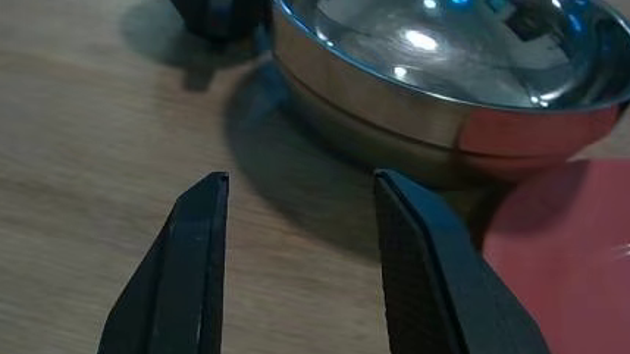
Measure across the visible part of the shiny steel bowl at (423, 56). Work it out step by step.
True span ~ 14.4 cm
Edge pixels: (274, 9), (618, 118)
Apparent span = sqrt((618 - 274)**2 + (118 - 9)**2) = 361 px
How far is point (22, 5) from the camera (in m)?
0.379
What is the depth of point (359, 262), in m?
0.233
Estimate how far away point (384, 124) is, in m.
0.247
